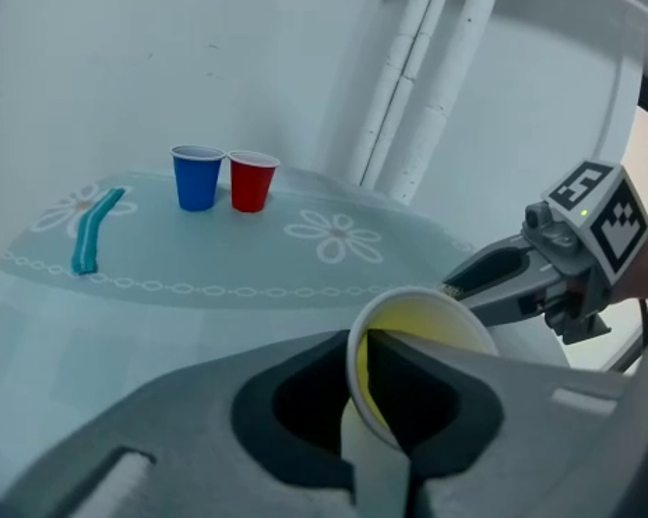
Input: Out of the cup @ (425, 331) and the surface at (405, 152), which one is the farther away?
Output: surface at (405, 152)
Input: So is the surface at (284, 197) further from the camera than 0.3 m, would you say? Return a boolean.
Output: True
